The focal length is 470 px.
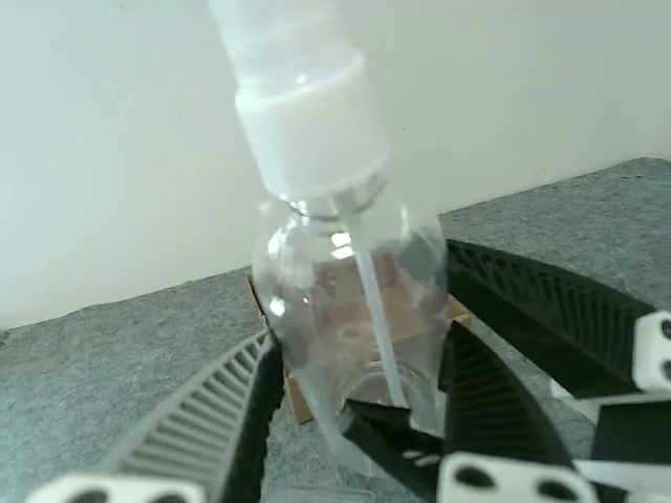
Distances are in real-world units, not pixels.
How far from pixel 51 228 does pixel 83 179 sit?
0.074 m

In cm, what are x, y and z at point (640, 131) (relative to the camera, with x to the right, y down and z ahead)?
(49.2, -20.5, 76.4)

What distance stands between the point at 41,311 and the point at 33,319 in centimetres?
1.3

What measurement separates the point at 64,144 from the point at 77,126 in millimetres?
26

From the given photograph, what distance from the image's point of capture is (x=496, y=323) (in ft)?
0.430

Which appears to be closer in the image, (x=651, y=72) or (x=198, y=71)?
(x=198, y=71)

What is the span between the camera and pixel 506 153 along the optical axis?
69.9cm

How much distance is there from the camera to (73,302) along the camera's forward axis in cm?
60.8

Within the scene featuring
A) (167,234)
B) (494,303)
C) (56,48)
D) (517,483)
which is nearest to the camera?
(517,483)

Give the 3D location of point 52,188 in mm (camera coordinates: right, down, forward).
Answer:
(-321, -80, 542)

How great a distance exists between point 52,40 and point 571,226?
2.115 ft

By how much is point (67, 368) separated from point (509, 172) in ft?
2.092

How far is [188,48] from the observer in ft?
1.653

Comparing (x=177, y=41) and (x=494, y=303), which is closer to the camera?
(x=494, y=303)

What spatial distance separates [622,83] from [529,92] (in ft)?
0.549

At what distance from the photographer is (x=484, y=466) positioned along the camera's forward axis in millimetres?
73

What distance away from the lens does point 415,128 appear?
24.82 inches

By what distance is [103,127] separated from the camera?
0.524 metres

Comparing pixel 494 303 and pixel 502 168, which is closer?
pixel 494 303

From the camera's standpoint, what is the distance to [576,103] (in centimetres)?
69.1

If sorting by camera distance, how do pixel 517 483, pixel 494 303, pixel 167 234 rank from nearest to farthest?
pixel 517 483, pixel 494 303, pixel 167 234

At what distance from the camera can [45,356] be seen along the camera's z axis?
1.726 feet

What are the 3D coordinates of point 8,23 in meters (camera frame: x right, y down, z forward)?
(-0.310, -0.224, 0.447)
